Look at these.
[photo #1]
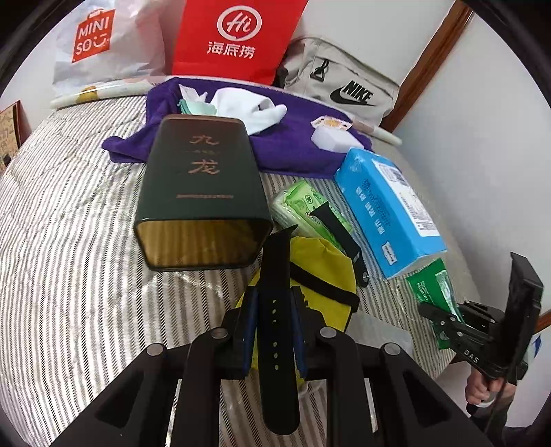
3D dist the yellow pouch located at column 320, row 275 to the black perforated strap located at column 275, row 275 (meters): 0.050
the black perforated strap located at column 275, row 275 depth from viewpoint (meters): 0.119
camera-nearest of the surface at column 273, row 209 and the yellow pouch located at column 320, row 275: yellow pouch located at column 320, row 275
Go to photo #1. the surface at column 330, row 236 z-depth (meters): 0.183
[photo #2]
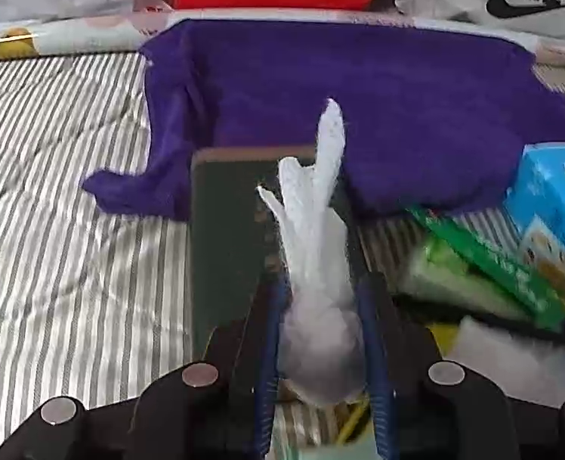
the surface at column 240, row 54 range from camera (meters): 0.396
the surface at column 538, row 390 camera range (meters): 0.187
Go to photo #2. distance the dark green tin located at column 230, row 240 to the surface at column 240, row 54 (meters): 0.250
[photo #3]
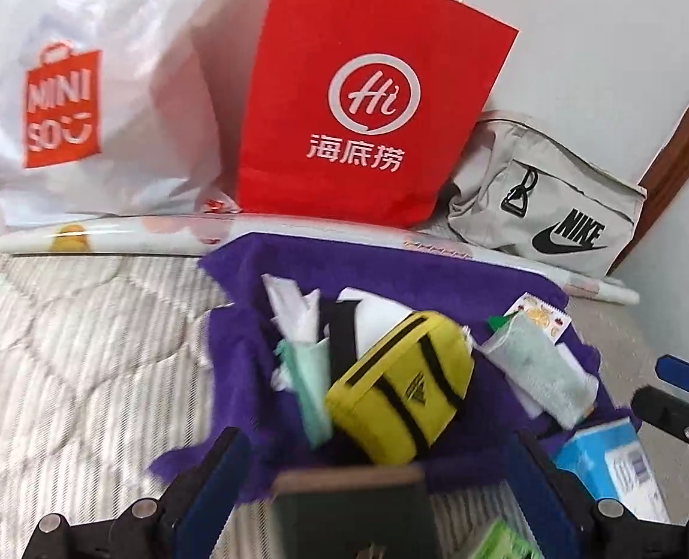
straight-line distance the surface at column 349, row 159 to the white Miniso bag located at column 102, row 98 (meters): 0.244
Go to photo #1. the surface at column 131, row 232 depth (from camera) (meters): 0.146
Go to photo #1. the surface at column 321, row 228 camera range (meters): 0.182
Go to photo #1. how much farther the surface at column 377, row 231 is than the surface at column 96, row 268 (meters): 0.095
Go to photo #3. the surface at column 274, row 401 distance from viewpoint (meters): 0.230
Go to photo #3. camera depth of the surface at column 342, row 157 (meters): 0.363
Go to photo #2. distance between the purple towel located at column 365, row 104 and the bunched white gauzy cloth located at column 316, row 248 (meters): 0.277
